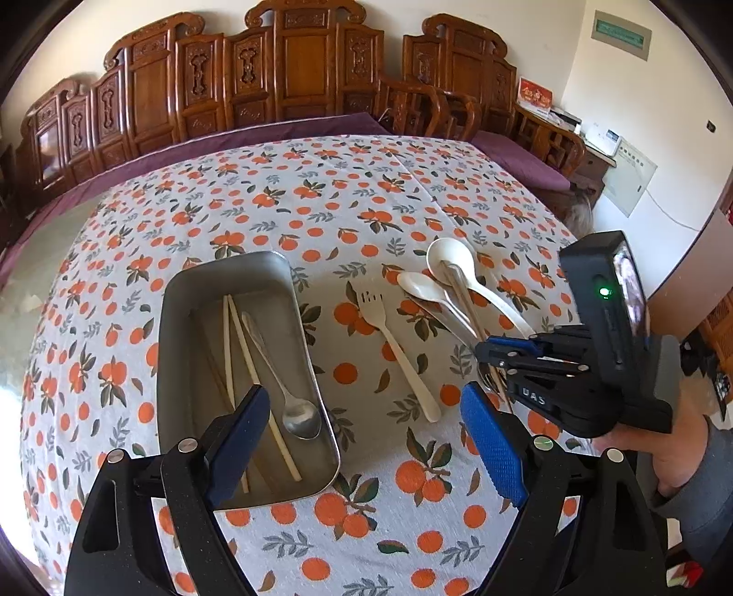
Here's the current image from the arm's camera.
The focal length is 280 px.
Guess how far point 160,332 is from the lens.
18.5 cm
Tell me the distance between point 187,469 and point 160,332.
17.2 cm
Given point 502,458 and point 421,284, return the one farther from the camera.
point 421,284
Which of the two, point 285,383 or point 475,182, is further from the camera?
point 475,182
What's farther from the viewpoint: point 187,469 or point 526,210?
point 526,210
Find the real distance, not the image one, between point 421,284 and point 526,210.
36.3 cm
